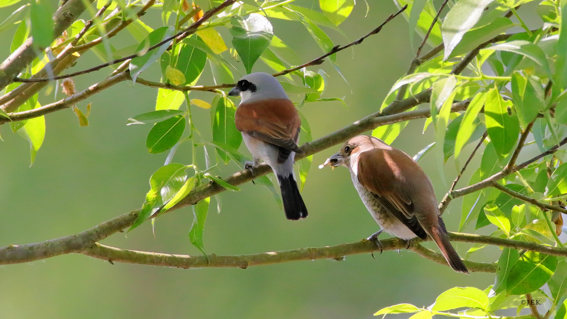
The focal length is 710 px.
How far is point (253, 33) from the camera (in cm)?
42.9
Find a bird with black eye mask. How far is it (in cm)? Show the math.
Pixel: (270, 133)
Opposite edges: (251, 73), (299, 218)
Span in pixels = √((299 - 251)² + (218 - 73)²) = 153 px
Real span ≈ 14.5 cm
Depth = focal length · real span / span in pixels = 710 · 14.5 / 153 = 67.3 cm
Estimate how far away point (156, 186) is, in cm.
42.2
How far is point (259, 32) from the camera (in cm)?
42.9
